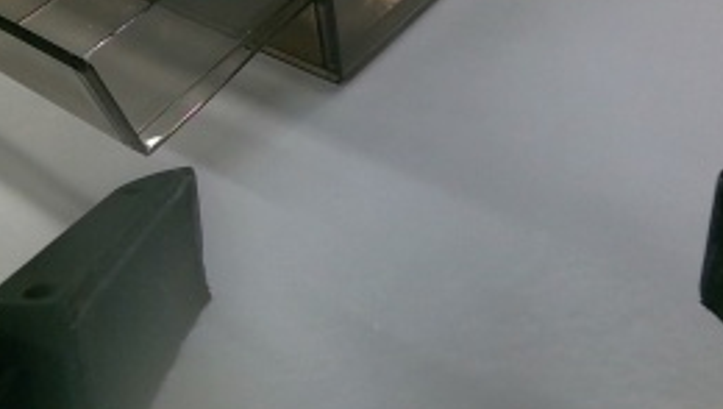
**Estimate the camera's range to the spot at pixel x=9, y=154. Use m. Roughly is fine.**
The depth is 0.20 meters.

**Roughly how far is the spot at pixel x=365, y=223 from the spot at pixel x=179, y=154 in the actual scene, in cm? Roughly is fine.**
approx 6 centimeters

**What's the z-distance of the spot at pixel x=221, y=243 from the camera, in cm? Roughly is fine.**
Depth: 17 centimeters.

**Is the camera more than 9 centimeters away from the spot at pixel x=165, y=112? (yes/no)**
Yes

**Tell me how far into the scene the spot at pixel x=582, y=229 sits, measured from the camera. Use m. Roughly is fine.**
The camera is 0.16 meters from the spot at pixel x=582, y=229.

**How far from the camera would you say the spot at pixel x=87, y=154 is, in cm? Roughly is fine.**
Depth: 19 centimeters.

